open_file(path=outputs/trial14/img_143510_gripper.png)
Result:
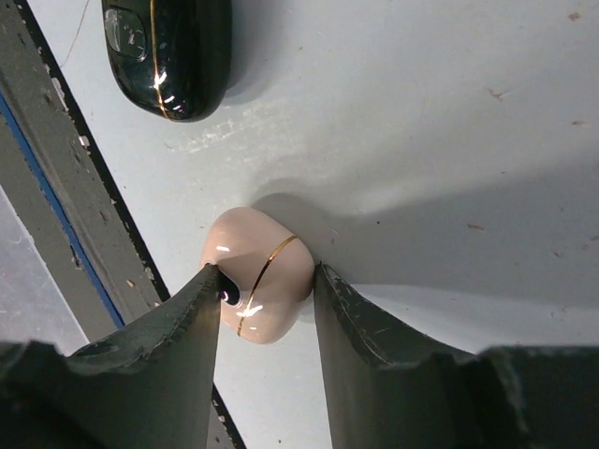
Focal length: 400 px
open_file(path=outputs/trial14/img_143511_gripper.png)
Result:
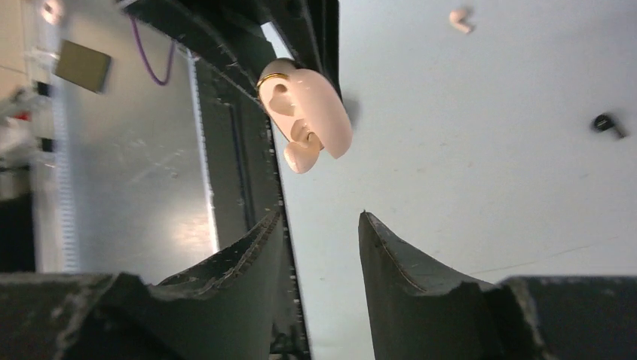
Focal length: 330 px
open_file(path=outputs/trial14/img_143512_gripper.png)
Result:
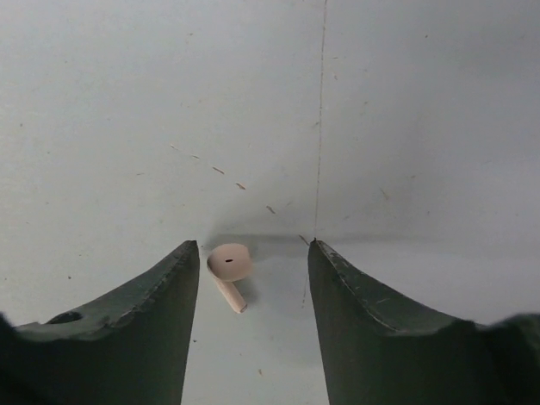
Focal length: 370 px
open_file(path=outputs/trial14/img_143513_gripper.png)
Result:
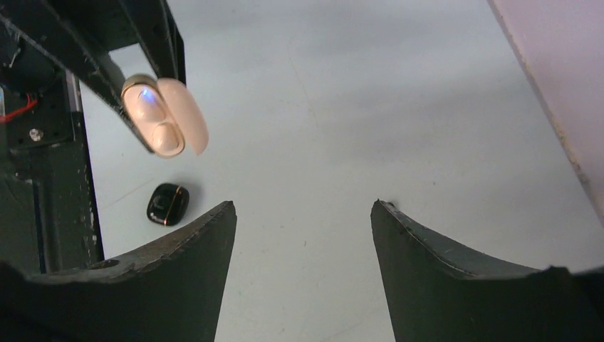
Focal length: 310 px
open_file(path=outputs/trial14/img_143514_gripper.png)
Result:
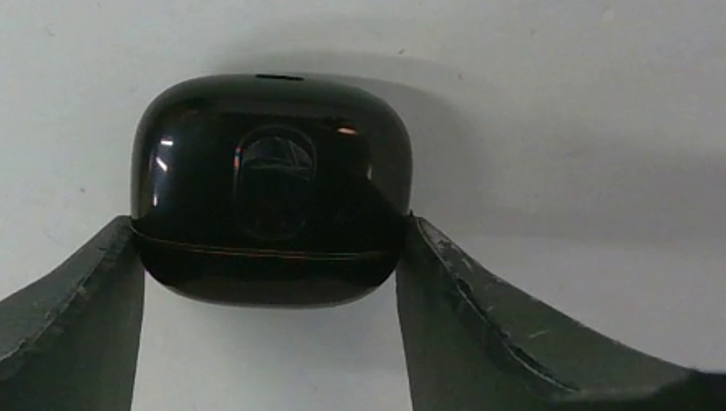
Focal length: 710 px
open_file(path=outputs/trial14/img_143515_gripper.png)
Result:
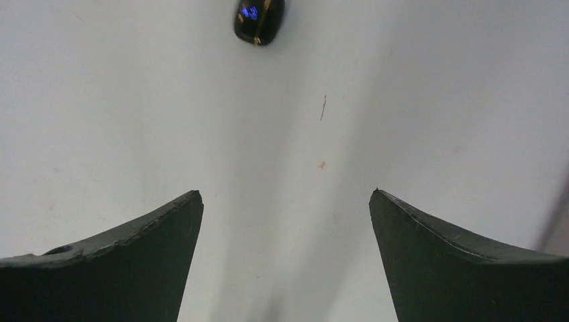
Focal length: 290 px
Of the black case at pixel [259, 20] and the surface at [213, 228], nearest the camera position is the black case at pixel [259, 20].
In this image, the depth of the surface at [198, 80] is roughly 32.0 centimeters.
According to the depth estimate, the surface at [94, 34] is 32.5 centimeters from the camera.
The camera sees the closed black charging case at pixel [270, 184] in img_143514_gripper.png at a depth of 12.6 centimeters.
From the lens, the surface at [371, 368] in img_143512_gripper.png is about 7.1 centimeters away.
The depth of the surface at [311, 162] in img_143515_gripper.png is 32.1 centimeters.
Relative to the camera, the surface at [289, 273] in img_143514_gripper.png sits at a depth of 13.2 centimeters.
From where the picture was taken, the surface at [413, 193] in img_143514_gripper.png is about 15.6 centimeters away.
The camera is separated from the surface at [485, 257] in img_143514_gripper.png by 16.4 centimeters.
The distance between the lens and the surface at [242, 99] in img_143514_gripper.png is 12.5 centimeters.
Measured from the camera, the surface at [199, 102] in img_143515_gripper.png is 32.4 centimeters away.
